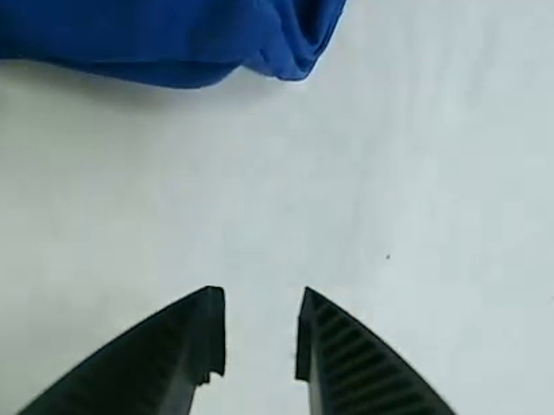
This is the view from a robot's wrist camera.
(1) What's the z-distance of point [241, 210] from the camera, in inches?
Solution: ~7.2 in
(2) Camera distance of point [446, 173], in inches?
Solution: ~7.3 in
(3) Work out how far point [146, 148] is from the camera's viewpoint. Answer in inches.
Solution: ~7.0 in
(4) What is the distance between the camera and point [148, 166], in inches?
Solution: ~7.0 in
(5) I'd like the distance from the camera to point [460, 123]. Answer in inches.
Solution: ~7.2 in
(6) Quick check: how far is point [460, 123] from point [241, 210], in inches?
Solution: ~2.8 in
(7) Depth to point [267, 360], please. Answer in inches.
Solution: ~7.6 in
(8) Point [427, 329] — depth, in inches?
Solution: ~7.7 in
